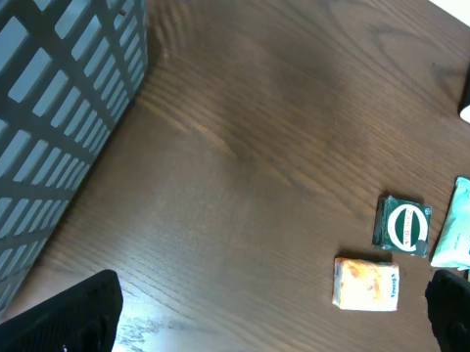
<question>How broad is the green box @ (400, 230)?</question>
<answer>6.5 cm</answer>
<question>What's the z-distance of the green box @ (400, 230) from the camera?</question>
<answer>37.9 cm</answer>
